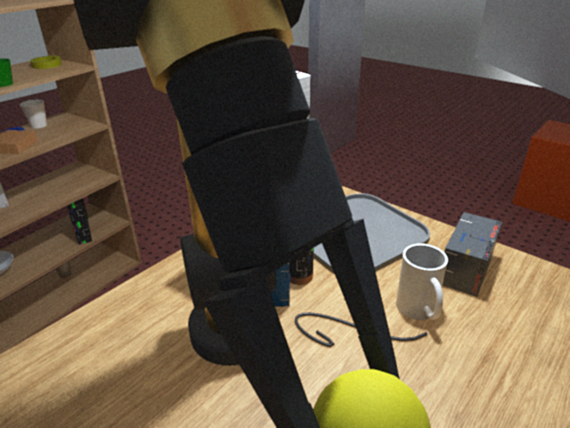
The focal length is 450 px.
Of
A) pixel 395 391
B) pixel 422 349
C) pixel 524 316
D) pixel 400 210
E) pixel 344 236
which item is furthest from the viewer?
pixel 400 210

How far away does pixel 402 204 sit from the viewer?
2.689 metres

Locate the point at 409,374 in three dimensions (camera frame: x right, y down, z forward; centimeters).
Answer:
(17.5, 22.5, 64.0)

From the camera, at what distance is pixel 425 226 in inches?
36.68

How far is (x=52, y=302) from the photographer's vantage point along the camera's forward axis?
1.993 metres

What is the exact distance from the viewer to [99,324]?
72.9 centimetres

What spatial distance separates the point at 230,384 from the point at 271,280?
158 mm

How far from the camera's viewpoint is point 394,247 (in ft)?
2.916

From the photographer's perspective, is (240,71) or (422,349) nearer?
(240,71)

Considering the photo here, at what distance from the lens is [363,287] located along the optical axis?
0.910 ft

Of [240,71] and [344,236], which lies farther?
[344,236]

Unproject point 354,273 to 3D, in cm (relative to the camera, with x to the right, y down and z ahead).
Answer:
(4.2, 3.6, 27.6)

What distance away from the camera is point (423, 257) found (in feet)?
2.423

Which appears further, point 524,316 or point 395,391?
point 524,316

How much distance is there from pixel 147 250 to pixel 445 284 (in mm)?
1835

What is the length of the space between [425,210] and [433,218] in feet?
0.265

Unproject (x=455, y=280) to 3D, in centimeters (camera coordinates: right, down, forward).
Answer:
(29.2, 11.3, 77.8)

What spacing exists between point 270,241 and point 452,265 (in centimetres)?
63.0

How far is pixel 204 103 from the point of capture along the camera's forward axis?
21.6cm

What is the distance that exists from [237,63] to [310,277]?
2.047ft

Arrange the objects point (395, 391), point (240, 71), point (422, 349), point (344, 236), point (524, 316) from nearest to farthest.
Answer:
point (240, 71) → point (395, 391) → point (344, 236) → point (422, 349) → point (524, 316)

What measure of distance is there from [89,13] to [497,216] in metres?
2.691

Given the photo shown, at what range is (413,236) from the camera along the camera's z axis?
3.013 ft
